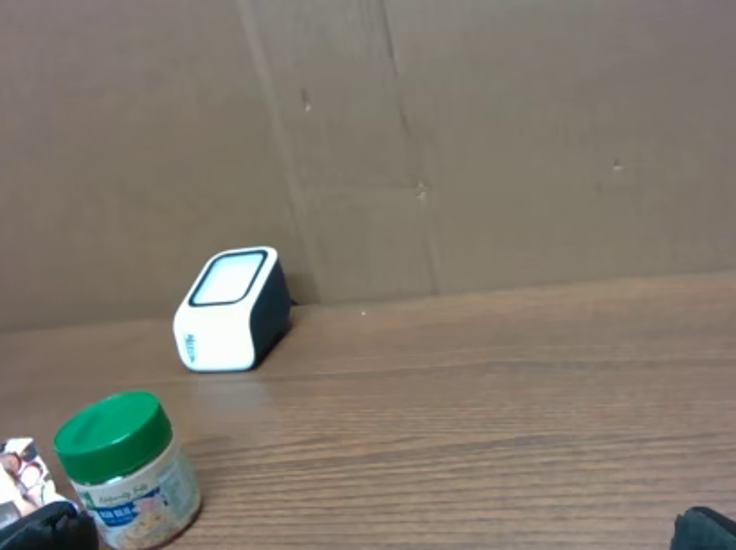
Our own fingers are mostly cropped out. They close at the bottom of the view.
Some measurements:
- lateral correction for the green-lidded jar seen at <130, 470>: left
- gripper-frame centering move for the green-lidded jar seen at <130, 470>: 0.160 m to the left / 0.155 m down
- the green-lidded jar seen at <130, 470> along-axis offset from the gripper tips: 0.207 m
